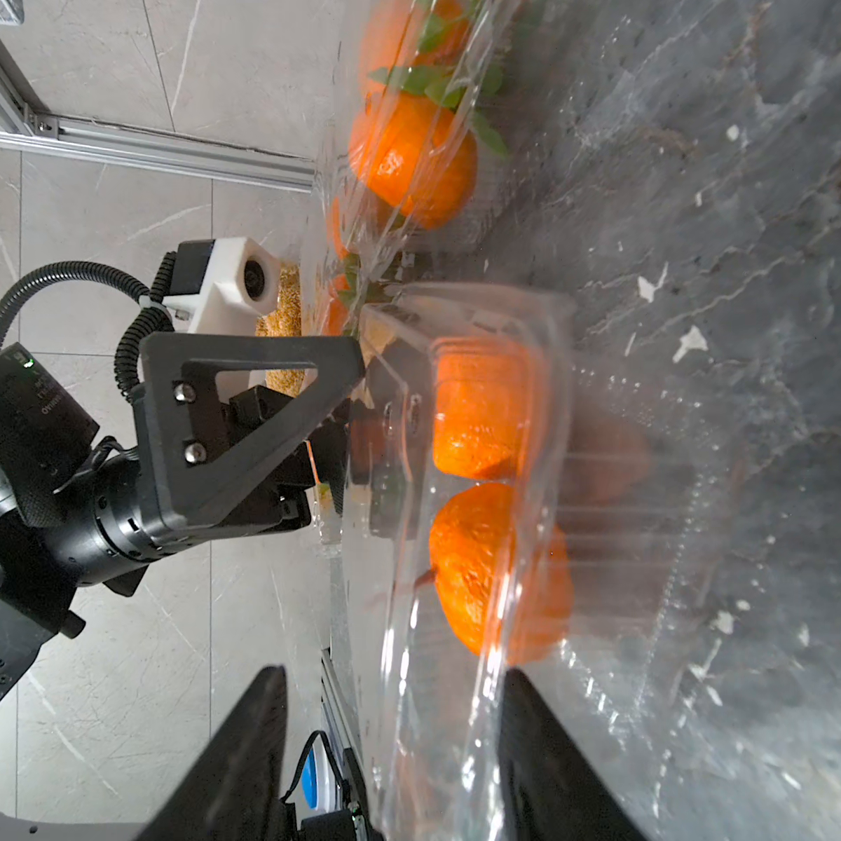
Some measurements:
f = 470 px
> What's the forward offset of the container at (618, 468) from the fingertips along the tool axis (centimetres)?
7.7
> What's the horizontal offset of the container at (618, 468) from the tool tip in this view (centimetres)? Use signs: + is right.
7.6
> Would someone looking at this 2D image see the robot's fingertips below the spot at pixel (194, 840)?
no
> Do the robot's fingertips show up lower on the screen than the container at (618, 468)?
yes
